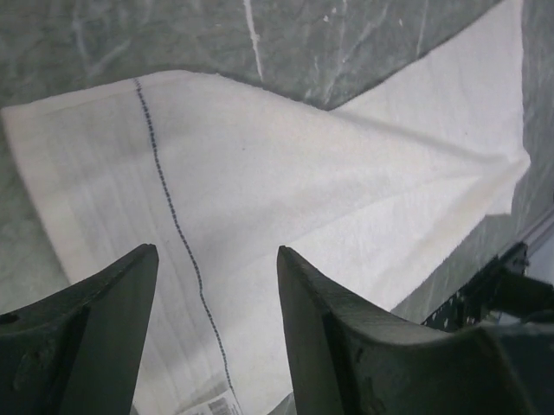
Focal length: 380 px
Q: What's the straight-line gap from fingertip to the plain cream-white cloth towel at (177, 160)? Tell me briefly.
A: Something like 9.7 cm.
